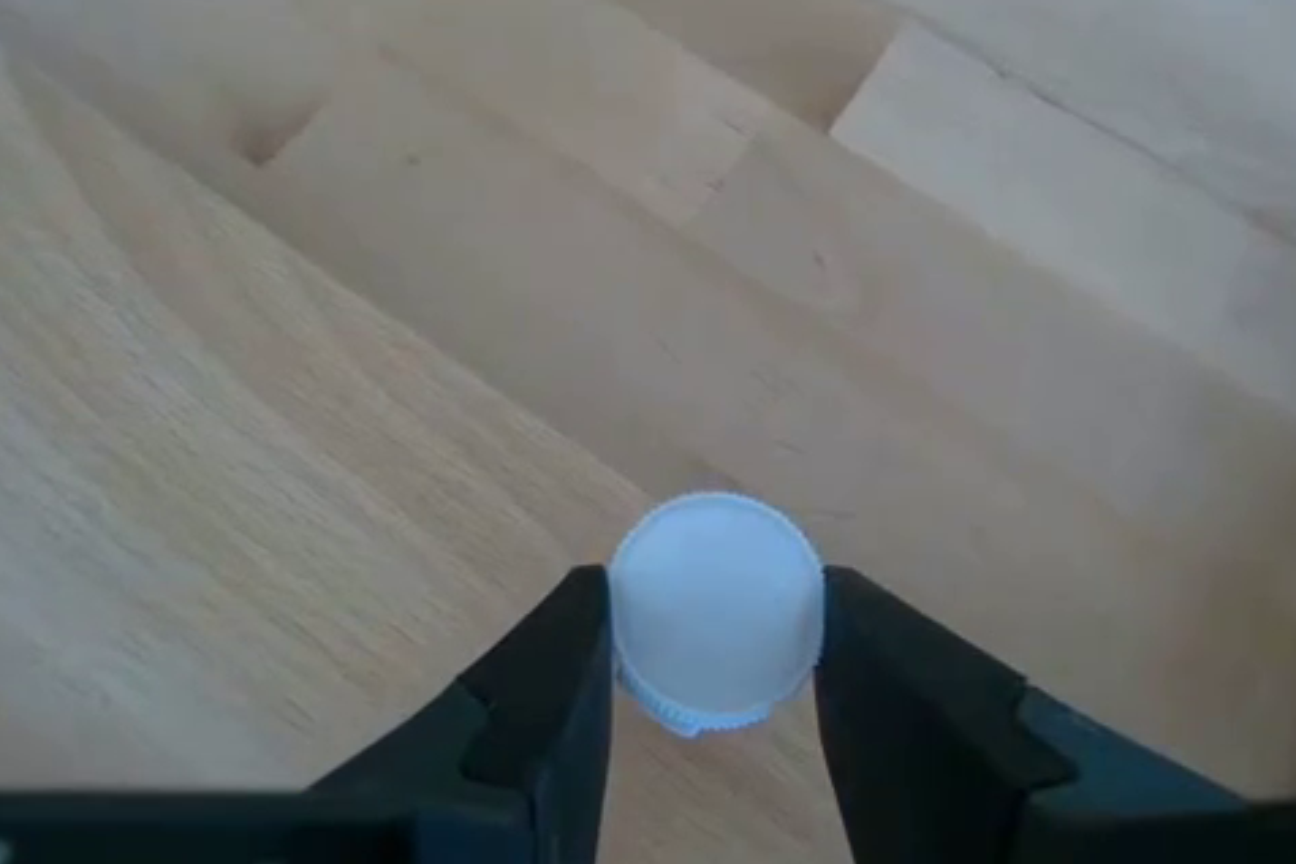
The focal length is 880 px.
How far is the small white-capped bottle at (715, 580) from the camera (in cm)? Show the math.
Actual size ≈ 2.7 cm
Opposite edges: (710, 491), (726, 730)
Size in the image = √((726 − 710)² + (730 − 491)²) = 240 px
Depth = focal length × actual size / size in the image = 880 × 2.7 / 240 = 9.9 cm
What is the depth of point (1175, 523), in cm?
20.0
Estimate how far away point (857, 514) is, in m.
0.203
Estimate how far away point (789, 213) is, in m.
0.223
